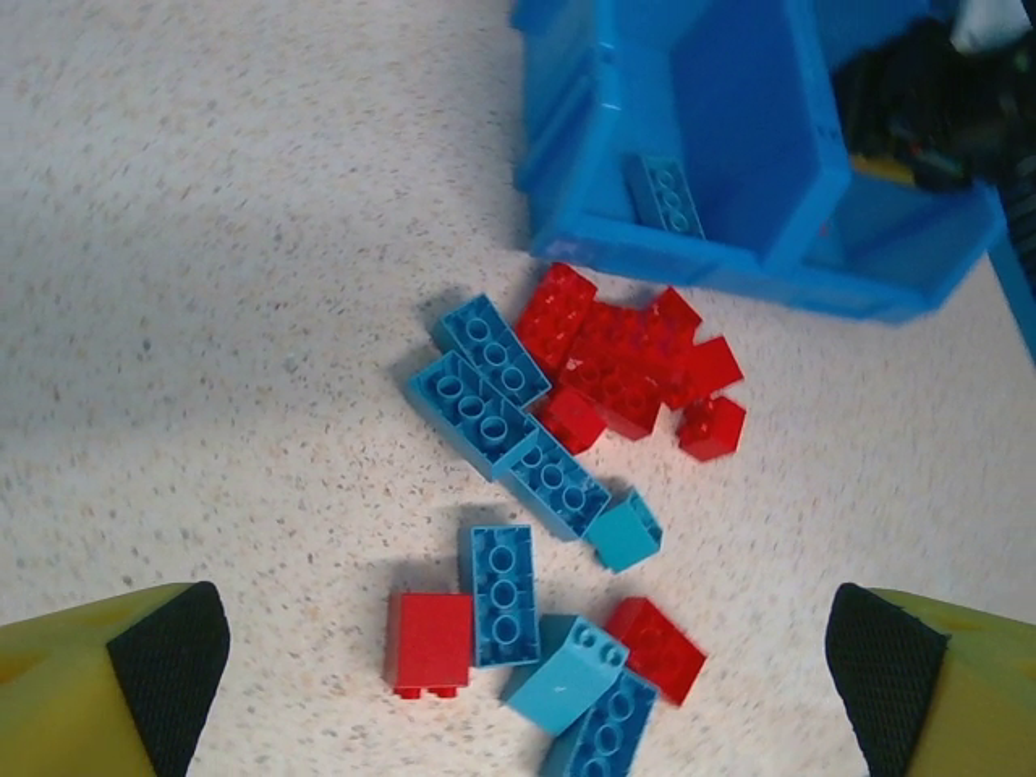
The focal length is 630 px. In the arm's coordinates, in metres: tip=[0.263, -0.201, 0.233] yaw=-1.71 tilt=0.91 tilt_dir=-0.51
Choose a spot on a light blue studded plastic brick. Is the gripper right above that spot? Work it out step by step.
Light blue studded plastic brick: pixel (624, 534)
Where the gripper would land: (319, 617)
Gap right in the picture: about 0.146 m
Gap up in the picture: about 0.042 m
Picture right, in the arm's axes = (cos(yaw), sin(yaw)) = (cos(-1.71), sin(-1.71)) = (-0.139, -0.990)
Picture up, in the arm's axes = (-sin(yaw), cos(yaw)) = (0.990, -0.139)
Move = gap right * picture right + gap up * picture up = 0.146 * (-0.139, -0.990) + 0.042 * (0.990, -0.139) = (0.021, -0.150) m
Goal = tip + move = (0.263, -0.201) + (0.021, -0.150) = (0.284, -0.351) m
Distance to move = sqrt(0.021^2 + (-0.150)^2) = 0.151 m
Lined up (within 0.02 m)? 0.151 >= 0.02, so no
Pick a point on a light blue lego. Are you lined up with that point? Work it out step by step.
Light blue lego: pixel (473, 331)
Where the gripper would land: (319, 617)
Gap right in the picture: about 0.062 m
Gap up in the picture: about 0.147 m
Picture right, in the arm's axes = (cos(yaw), sin(yaw)) = (cos(-1.71), sin(-1.71)) = (-0.139, -0.990)
Picture up, in the arm's axes = (-sin(yaw), cos(yaw)) = (0.990, -0.139)
Move = gap right * picture right + gap up * picture up = 0.062 * (-0.139, -0.990) + 0.147 * (0.990, -0.139) = (0.137, -0.082) m
Goal = tip + move = (0.263, -0.201) + (0.137, -0.082) = (0.400, -0.283) m
Distance to move = sqrt(0.137^2 + (-0.082)^2) = 0.160 m
Lined up (within 0.02 m)? 0.160 >= 0.02, so no
